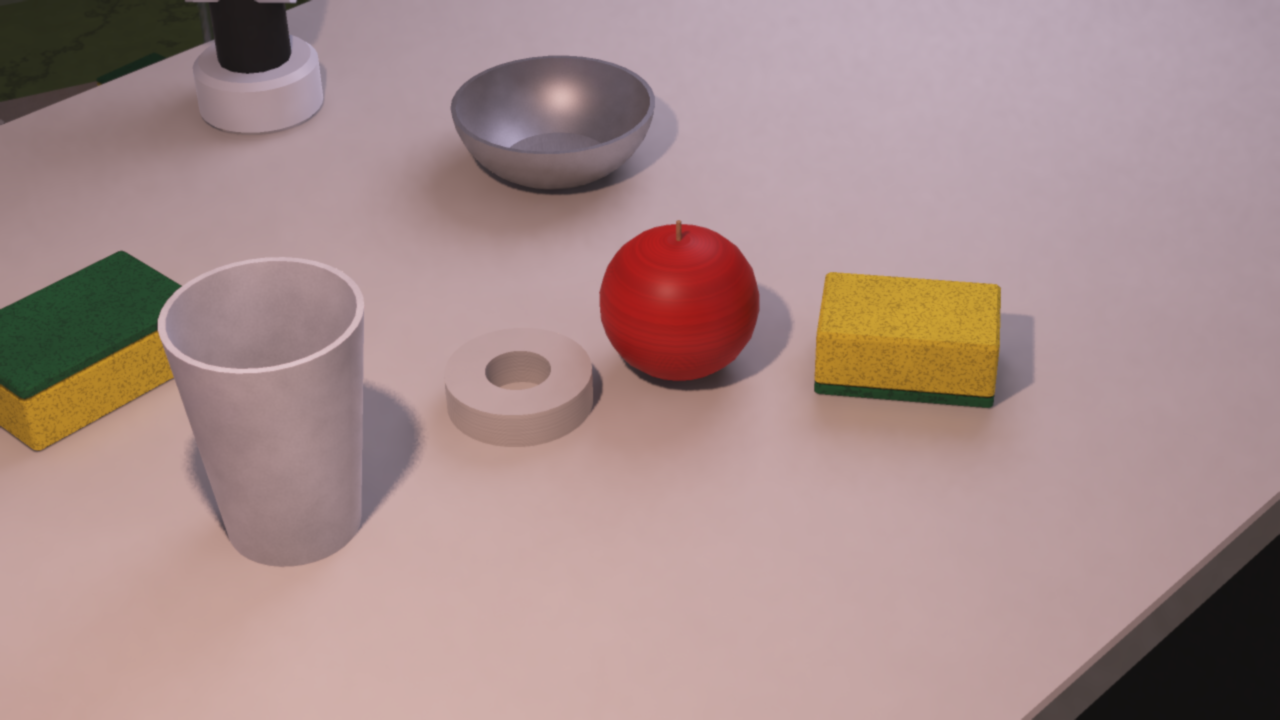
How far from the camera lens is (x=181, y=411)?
3.138 feet

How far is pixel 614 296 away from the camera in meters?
0.938

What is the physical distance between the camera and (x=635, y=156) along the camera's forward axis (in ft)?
3.767

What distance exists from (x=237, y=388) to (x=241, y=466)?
0.046 m

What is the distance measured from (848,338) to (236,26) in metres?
0.437

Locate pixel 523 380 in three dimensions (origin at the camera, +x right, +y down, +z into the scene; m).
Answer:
(-0.057, 0.010, 0.970)

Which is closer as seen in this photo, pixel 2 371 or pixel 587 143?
pixel 2 371

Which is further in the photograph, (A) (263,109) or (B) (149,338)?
(A) (263,109)

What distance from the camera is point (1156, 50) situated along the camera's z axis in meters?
1.244

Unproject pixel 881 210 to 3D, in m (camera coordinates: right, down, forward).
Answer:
(0.134, -0.083, 1.095)

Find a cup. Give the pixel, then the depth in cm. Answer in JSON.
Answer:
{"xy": [275, 415], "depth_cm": 80.3}

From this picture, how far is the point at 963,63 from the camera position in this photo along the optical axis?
48.61 inches

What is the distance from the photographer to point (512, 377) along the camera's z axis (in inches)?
38.13

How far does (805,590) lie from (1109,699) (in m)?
1.025

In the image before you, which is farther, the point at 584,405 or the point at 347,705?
the point at 584,405

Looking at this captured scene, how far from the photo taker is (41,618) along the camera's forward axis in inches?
33.07

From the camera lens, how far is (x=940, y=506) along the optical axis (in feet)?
2.917

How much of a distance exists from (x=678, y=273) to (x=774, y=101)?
30.4 cm
